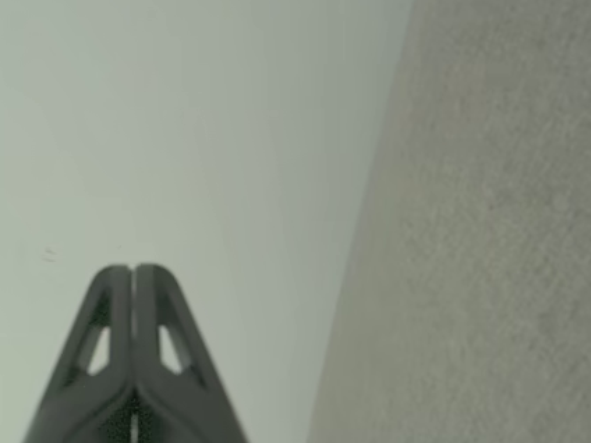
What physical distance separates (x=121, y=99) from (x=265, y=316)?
0.875ft

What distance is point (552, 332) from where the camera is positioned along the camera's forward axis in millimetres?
243

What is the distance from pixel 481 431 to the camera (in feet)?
0.93

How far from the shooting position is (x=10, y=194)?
22.95 inches

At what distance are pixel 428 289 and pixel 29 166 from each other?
15.44 inches

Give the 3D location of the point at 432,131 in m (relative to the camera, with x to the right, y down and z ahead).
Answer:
(0.060, -0.041, 0.337)

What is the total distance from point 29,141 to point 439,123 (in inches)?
15.11

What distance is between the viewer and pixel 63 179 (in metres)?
0.59

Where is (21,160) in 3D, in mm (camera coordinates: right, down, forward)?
(-242, -56, 575)

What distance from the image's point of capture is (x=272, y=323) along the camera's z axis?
71.2cm

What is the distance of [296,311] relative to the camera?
710 millimetres

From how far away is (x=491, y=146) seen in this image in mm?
285

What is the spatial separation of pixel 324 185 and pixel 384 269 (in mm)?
289

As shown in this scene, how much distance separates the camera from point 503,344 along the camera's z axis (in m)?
0.27

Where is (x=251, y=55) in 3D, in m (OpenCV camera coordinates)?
(-0.039, -0.143, 0.599)

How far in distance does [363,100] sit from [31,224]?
0.32m

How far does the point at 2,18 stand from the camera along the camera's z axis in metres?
0.53
